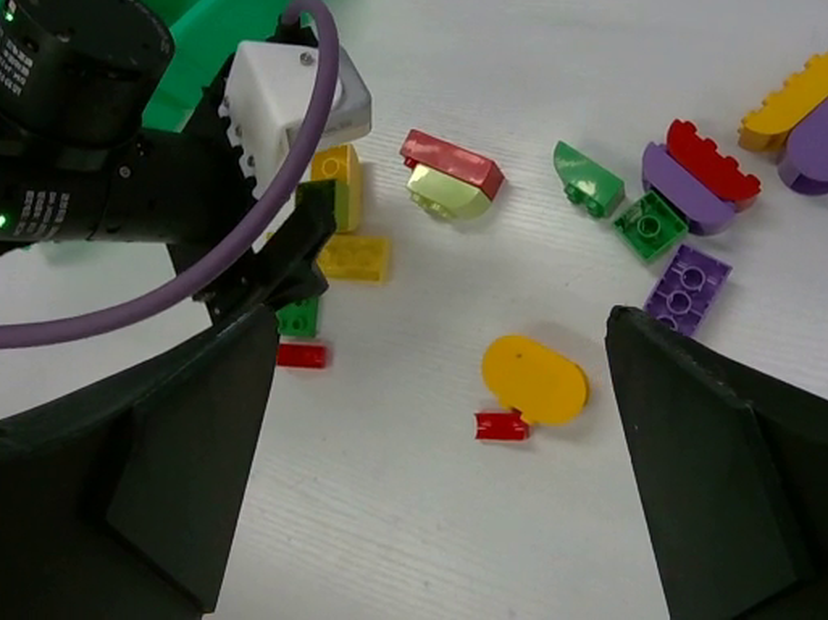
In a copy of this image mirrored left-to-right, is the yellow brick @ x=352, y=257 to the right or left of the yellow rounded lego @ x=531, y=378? right
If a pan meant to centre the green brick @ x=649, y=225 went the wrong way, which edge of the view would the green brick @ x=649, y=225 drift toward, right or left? right
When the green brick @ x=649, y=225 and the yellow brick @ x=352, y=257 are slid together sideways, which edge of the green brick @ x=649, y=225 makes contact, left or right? left
